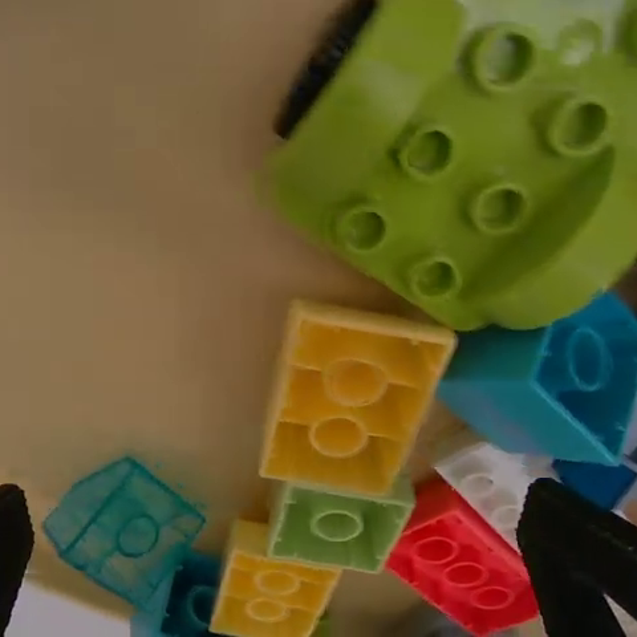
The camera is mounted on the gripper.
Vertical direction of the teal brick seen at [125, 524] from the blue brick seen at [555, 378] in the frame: down
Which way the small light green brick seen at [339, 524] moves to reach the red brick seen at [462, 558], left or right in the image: right.
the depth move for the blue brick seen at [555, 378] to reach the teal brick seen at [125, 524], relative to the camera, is farther
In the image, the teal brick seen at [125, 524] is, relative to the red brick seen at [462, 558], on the left.
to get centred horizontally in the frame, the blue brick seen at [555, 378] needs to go left.
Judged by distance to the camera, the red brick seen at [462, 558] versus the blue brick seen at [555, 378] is farther.
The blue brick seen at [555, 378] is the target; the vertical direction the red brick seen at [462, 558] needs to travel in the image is up.
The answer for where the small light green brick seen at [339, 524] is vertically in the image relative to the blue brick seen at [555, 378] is down.
